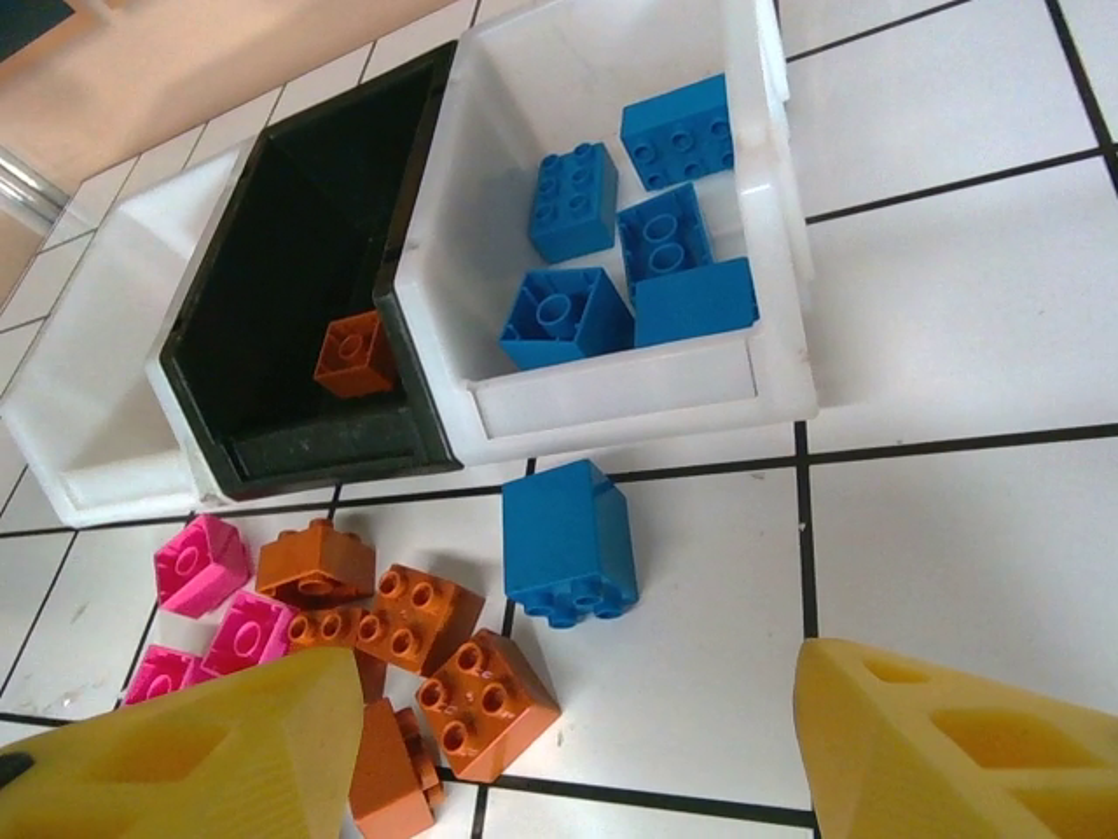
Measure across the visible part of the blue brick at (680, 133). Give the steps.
Physical size ≈ 3.5 cm
Edge pixels: (668, 94), (694, 179)
Size in pixels = √((694 − 668)² + (179 − 94)²) = 89 px
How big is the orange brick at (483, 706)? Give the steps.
Physical size ≈ 3.4 cm
Edge pixels: (442, 747), (527, 664)
Size in pixels = √((527 − 442)² + (747 − 664)²) = 119 px
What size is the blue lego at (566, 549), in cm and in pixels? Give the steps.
Physical size ≈ 4.9 cm
Edge pixels: (555, 469), (576, 621)
Size in pixels = √((576 − 555)² + (621 − 469)²) = 153 px
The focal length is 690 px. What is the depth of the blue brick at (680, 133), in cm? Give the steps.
Distance = focal length × physical size ÷ size in pixels = 690 × 3.5 ÷ 89 = 27.1 cm
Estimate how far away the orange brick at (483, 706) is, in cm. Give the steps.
Distance = focal length × physical size ÷ size in pixels = 690 × 3.4 ÷ 119 = 19.7 cm
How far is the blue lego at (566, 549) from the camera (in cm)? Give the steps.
Distance = focal length × physical size ÷ size in pixels = 690 × 4.9 ÷ 153 = 22.1 cm
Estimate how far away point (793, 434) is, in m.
0.223
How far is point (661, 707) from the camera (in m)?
0.201
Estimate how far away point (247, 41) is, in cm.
56.0
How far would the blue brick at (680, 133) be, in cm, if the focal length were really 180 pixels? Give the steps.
Distance = focal length × physical size ÷ size in pixels = 180 × 3.5 ÷ 89 = 7.1 cm
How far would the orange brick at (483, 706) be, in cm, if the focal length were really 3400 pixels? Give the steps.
Distance = focal length × physical size ÷ size in pixels = 3400 × 3.4 ÷ 119 = 97.1 cm
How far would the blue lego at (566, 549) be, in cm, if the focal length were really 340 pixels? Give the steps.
Distance = focal length × physical size ÷ size in pixels = 340 × 4.9 ÷ 153 = 10.9 cm
